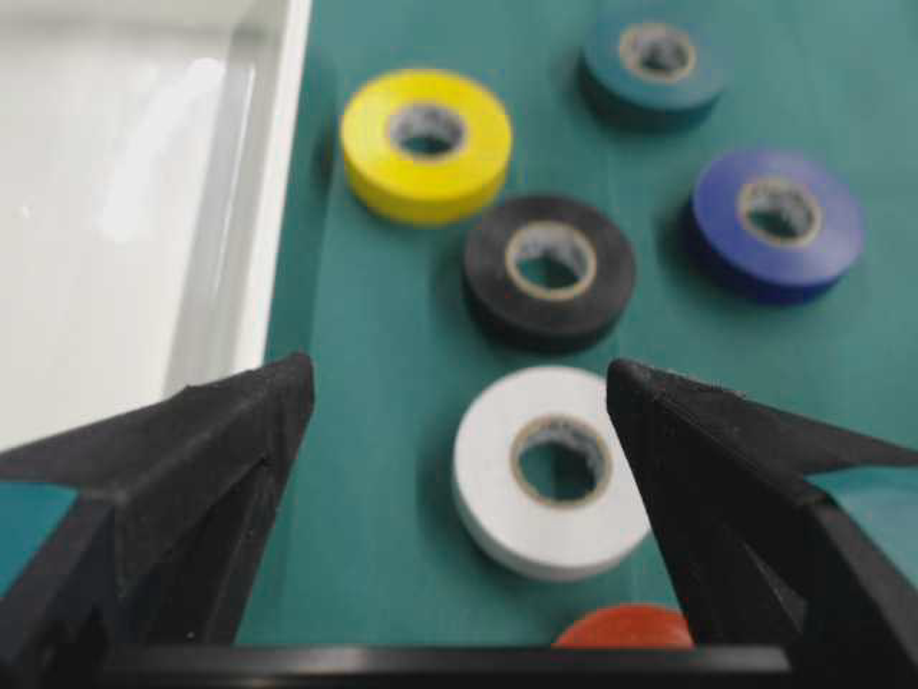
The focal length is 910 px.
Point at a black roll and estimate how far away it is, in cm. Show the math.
Pixel: (565, 319)
Edges: (464, 273), (634, 273)
Apparent size = 634 − 464 = 170 px
Physical size ≈ 7.0 cm
Depth = focal length × physical size ÷ apparent size = 910 × 7.0 ÷ 170 = 37.5 cm
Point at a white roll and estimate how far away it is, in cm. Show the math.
Pixel: (550, 538)
Edges: (508, 375), (573, 578)
Apparent size = √((573 − 508)² + (578 − 375)²) = 213 px
Physical size ≈ 7.7 cm
Depth = focal length × physical size ÷ apparent size = 910 × 7.7 ÷ 213 = 32.9 cm
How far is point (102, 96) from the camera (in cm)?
41.8
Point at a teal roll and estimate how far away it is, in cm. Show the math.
Pixel: (654, 75)
Edges: (583, 66), (722, 66)
Apparent size = 722 − 583 = 139 px
Physical size ≈ 6.8 cm
Depth = focal length × physical size ÷ apparent size = 910 × 6.8 ÷ 139 = 44.5 cm
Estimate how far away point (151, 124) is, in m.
0.412
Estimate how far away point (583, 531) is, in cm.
31.3
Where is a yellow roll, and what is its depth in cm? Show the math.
Pixel: (406, 108)
Edges: (343, 147), (511, 147)
Apparent size = 511 − 343 = 168 px
Physical size ≈ 7.3 cm
Depth = focal length × physical size ÷ apparent size = 910 × 7.3 ÷ 168 = 39.5 cm
